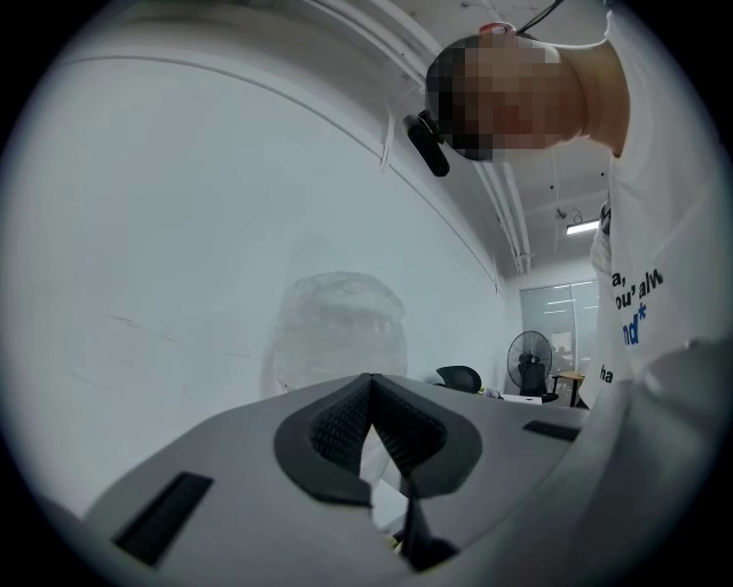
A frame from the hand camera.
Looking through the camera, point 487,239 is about 2396 millimeters away.
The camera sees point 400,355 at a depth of 296 millimeters.
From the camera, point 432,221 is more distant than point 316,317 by 802 millimeters.
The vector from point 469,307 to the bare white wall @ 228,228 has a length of 1576 millimeters.
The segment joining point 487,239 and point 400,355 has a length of 2965 millimeters.
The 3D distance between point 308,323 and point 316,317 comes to 15 millimeters.
